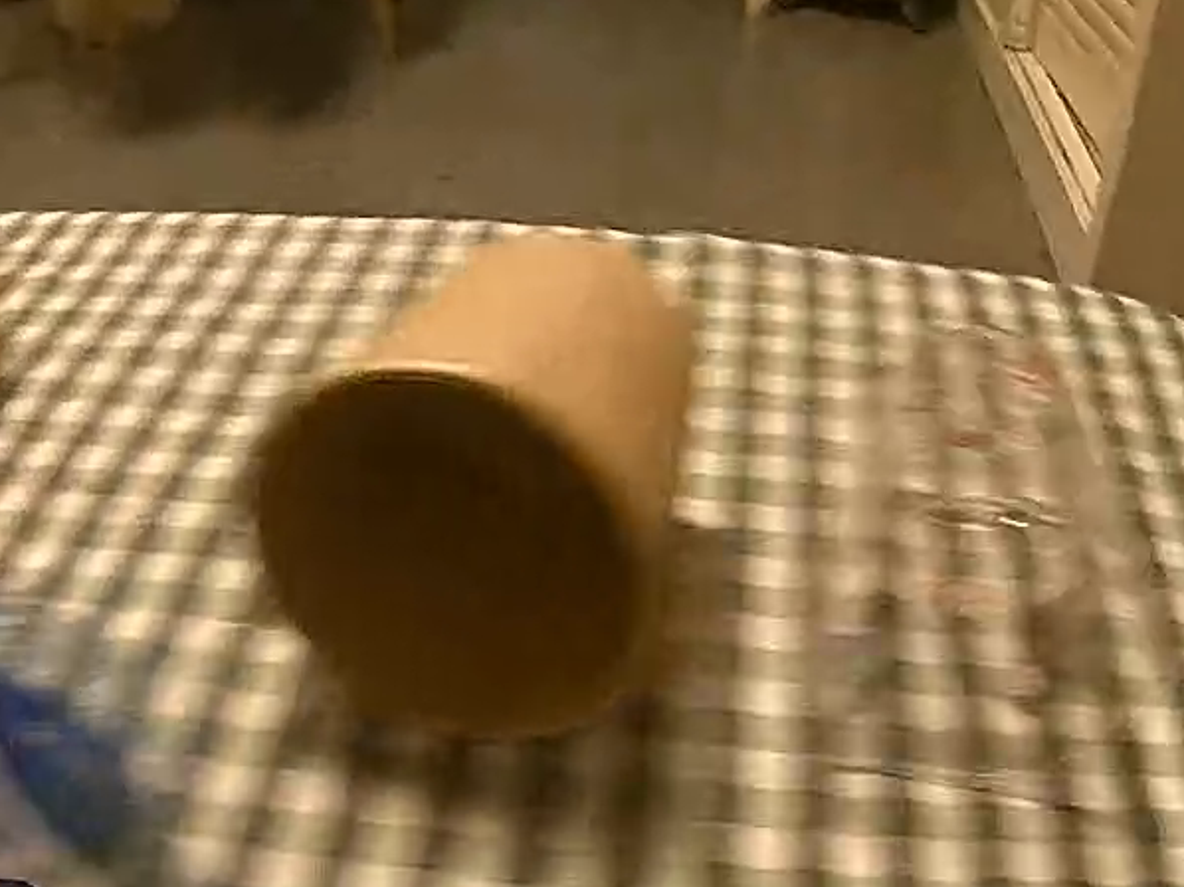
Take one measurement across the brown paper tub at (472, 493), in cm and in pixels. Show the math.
Physical size ≈ 8.1 cm
Edges: (260, 452), (670, 503)
Apparent size = √((670 − 260)² + (503 − 452)²) = 413 px
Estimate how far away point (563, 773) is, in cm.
25.6
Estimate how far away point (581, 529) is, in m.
0.285
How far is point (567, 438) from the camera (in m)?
0.212
